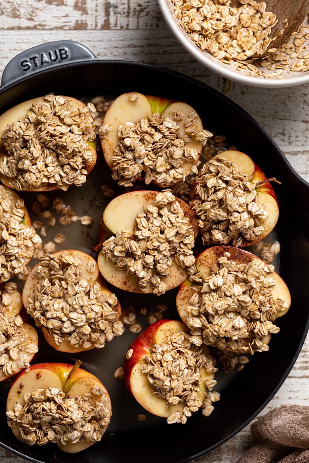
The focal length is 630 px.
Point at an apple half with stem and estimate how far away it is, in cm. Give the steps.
Pixel: (211, 265)
Opposite edges: (186, 279), (288, 289)
Apparent size = √((288 - 186)² + (289 - 279)²) = 102 px
True size ≈ 7.2 cm
Depth = focal length · true size / apparent size = 630 · 7.2 / 102 = 44.5 cm
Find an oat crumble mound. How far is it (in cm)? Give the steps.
Pixel: (155, 149)
Opposite edges: (113, 162), (210, 133)
Apparent size = √((210 - 113)² + (162 - 133)²) = 101 px
True size ≈ 7.0 cm
Depth = focal length · true size / apparent size = 630 · 7.0 / 101 = 43.7 cm
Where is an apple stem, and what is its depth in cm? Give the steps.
Pixel: (71, 374)
Opposite edges: (63, 391), (79, 360)
Apparent size = √((79 - 63)² + (391 - 360)²) = 35 px
True size ≈ 2.4 cm
Depth = focal length · true size / apparent size = 630 · 2.4 / 35 = 43.2 cm
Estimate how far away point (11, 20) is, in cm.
46.0
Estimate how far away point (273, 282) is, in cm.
43.2
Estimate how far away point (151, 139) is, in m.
0.429
